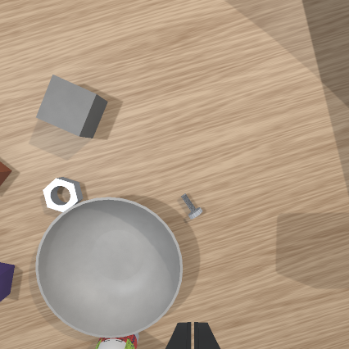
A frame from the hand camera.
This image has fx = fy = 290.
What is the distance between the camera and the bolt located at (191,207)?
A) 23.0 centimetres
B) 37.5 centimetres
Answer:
B
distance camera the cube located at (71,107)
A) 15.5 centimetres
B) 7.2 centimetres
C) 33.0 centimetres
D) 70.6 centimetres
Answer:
C
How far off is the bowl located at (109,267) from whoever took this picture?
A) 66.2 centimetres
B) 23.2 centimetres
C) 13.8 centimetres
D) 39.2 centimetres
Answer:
D
